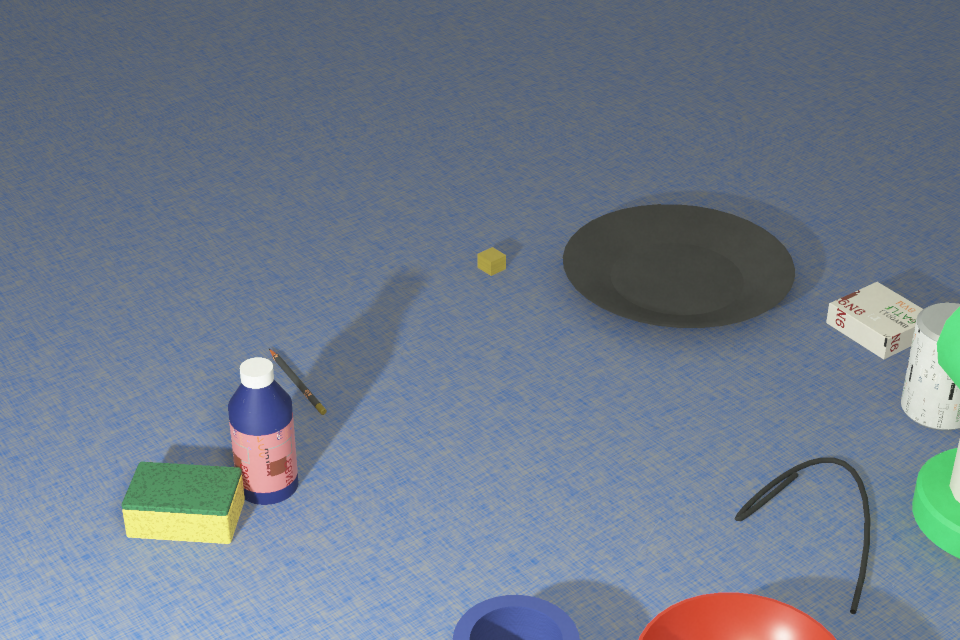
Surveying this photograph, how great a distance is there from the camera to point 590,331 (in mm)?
1741

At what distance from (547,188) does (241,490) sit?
2.221 feet

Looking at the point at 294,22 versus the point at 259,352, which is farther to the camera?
the point at 294,22

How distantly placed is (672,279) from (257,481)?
57.5 centimetres

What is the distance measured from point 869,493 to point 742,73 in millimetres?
912

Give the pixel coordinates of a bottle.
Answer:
(263, 435)

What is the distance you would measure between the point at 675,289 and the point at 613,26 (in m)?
0.726

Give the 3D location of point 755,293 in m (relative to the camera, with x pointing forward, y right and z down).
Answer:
(1.787, 0.308, -0.030)

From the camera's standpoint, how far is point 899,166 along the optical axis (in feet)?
6.718

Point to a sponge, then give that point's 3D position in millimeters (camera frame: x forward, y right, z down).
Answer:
(183, 502), at (1446, -268, 165)

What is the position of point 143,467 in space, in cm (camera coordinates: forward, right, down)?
(148.7, -31.3, 13.7)

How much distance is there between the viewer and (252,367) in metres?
1.450

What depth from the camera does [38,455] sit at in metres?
1.565

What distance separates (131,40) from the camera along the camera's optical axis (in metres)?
2.360

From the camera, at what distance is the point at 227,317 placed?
176.3 centimetres

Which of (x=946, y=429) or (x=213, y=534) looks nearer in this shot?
(x=213, y=534)

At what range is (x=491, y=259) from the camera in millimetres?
1827

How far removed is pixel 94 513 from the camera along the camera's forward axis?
58.83 inches

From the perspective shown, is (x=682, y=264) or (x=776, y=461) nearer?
(x=776, y=461)
